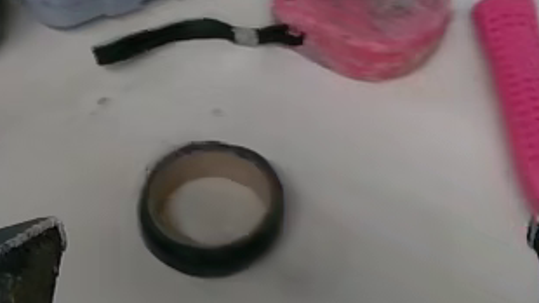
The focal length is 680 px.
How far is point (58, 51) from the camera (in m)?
0.262
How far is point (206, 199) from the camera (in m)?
0.223
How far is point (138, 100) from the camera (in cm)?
24.9
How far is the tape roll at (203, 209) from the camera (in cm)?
20.6
